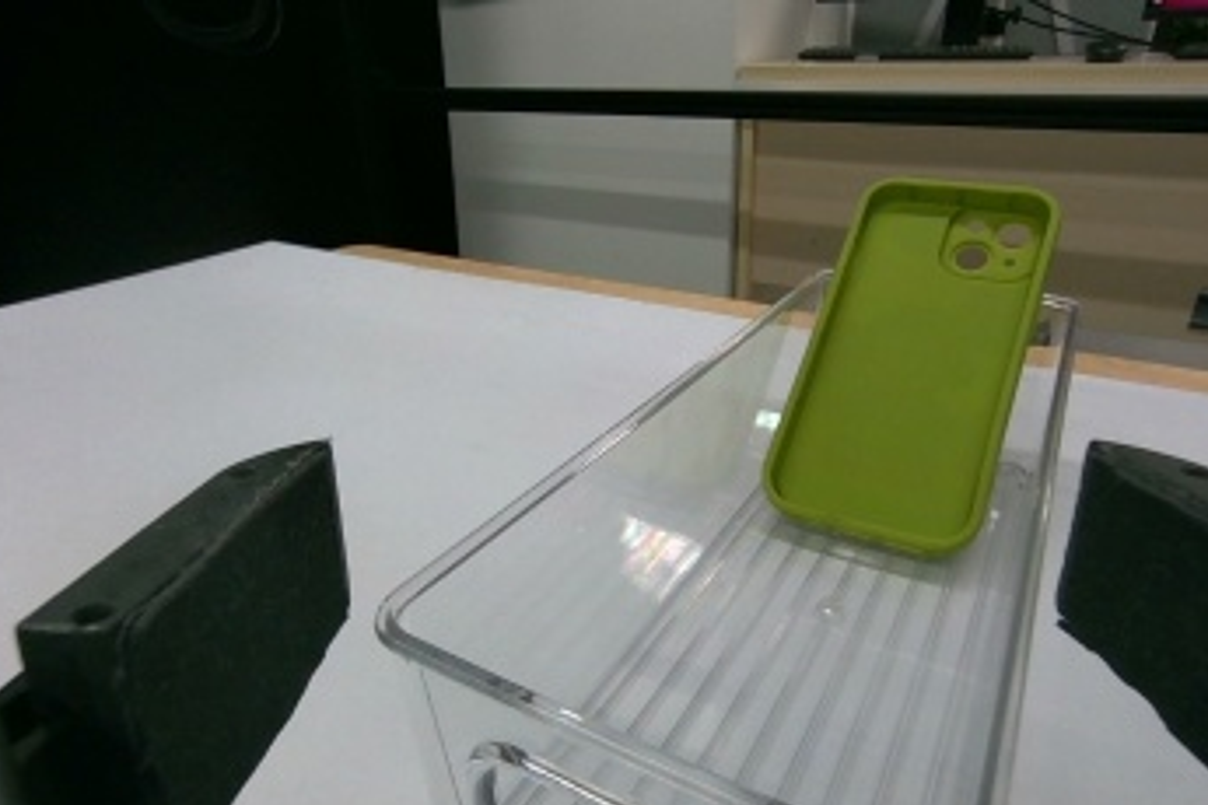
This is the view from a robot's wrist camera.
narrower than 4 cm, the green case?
no
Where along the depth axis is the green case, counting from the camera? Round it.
About 27 cm from the camera.
